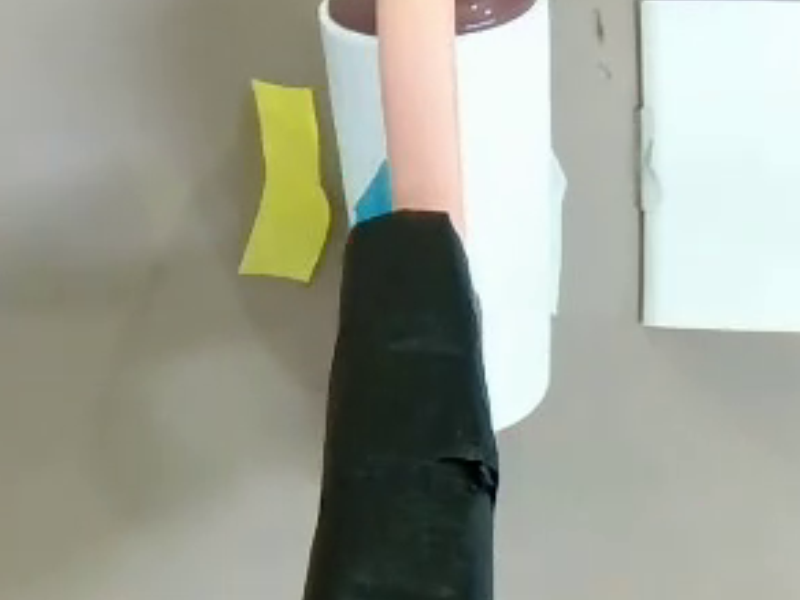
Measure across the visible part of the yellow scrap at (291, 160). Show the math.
Real size: about 4.6 cm
Edge pixels: (283, 277), (297, 88)
Size in pixels = sqrt((297 - 283)^2 + (277 - 88)^2) = 190 px
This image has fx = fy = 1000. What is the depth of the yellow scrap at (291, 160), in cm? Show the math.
Distance = focal length * real size / size in pixels = 1000 * 4.6 / 190 = 24.2 cm
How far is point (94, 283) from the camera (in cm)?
22.1
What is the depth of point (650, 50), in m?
0.28
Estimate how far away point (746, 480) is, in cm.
35.3
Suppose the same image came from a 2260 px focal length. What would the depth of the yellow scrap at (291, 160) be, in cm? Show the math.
Distance = focal length * real size / size in pixels = 2260 * 4.6 / 190 = 54.7 cm
